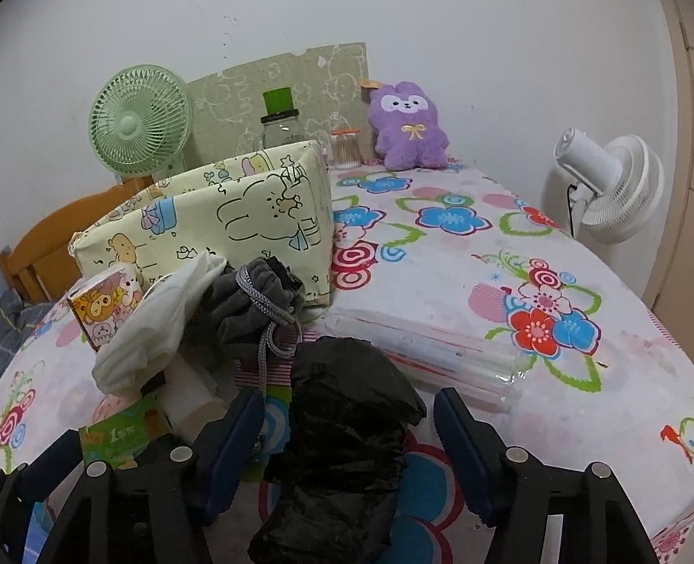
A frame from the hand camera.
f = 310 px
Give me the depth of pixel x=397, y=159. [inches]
The depth is 20.4 inches.
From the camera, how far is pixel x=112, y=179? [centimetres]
Looks like 62.3 centimetres.
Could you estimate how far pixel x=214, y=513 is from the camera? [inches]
2.2 inches, roughly.
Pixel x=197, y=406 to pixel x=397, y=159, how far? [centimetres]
About 50.5 centimetres, straight-line.
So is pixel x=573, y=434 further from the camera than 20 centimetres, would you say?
nope
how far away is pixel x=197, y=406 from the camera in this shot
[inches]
I'd say 5.2 inches.
